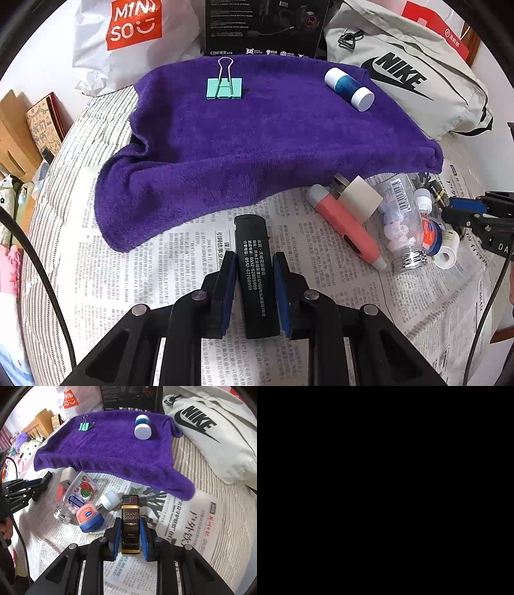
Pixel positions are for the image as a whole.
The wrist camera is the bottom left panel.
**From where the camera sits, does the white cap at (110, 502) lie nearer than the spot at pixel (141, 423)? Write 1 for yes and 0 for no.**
1

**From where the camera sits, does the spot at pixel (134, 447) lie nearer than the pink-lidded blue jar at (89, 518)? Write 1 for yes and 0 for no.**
0

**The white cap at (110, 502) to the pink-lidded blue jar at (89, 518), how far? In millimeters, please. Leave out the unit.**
36

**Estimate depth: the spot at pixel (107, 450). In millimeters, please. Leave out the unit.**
184

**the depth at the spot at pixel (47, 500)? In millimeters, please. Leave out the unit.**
153

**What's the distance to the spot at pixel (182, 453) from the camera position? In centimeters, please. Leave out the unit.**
18.4

